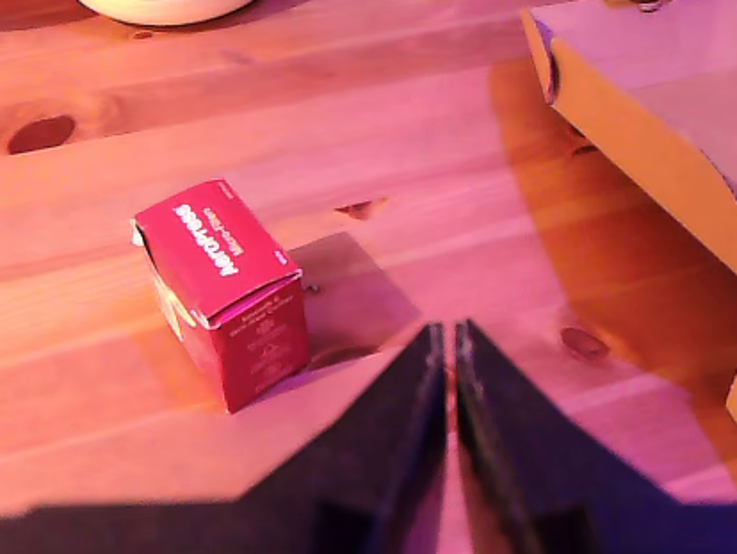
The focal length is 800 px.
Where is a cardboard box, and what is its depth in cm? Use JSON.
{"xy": [230, 294], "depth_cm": 29.6}
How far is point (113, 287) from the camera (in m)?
0.384
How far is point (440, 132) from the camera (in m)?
0.466
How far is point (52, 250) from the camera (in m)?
0.400
